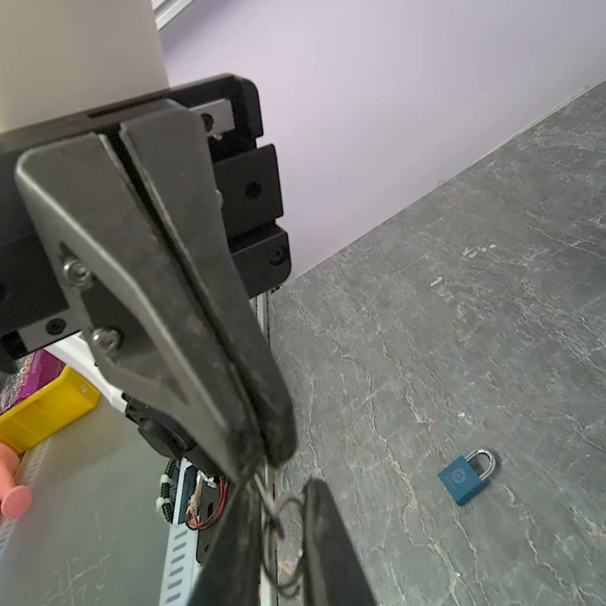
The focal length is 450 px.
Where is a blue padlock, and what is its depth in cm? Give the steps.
Location: (461, 477)
Endpoints: (448, 491), (493, 454)
Size in pixels = sqrt((493 - 448)^2 + (491 - 454)^2) = 58 px
Physical size ≈ 4.5 cm
Distance from the camera = focal length * physical size / size in pixels = 450 * 4.5 / 58 = 34.9 cm
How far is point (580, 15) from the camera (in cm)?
59.7
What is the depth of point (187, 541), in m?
0.46
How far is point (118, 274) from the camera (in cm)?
9.0
